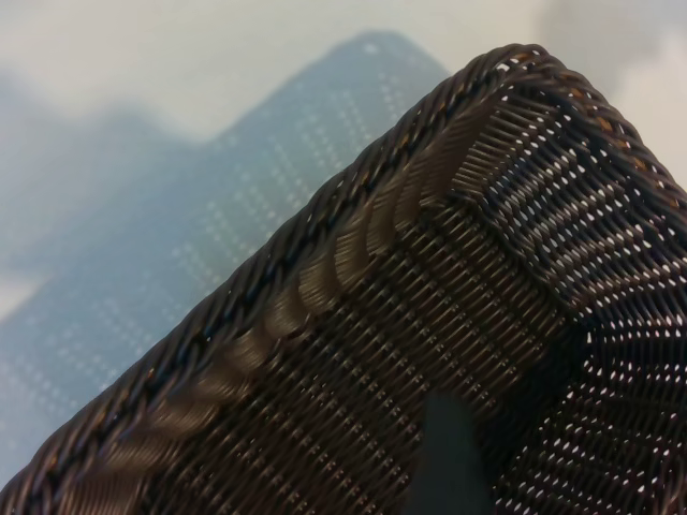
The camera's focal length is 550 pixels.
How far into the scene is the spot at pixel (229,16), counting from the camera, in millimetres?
225 mm
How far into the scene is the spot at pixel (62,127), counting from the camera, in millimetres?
201 mm
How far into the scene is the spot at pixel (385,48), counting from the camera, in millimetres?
243 mm
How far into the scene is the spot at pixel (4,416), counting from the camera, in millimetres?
180 mm
